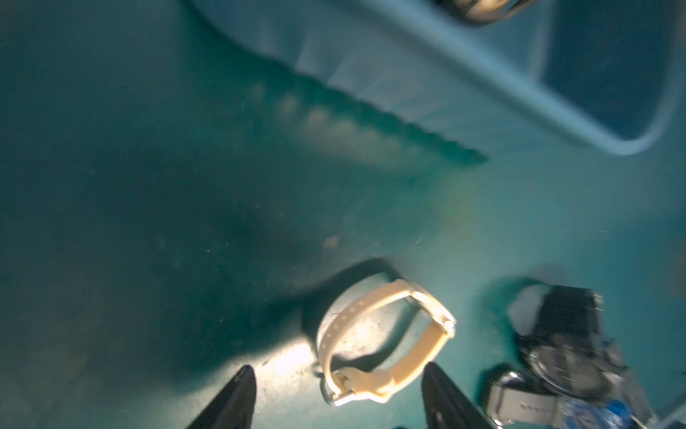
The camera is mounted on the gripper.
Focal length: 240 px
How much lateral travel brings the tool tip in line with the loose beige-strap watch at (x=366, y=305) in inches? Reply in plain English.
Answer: The left/right displacement of the loose beige-strap watch at (x=366, y=305) relative to the tool tip is 0.5 inches to the right.
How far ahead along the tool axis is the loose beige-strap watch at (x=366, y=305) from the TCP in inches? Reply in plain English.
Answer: Along the tool axis, the loose beige-strap watch at (x=366, y=305) sits beyond the tool tip by 1.2 inches.
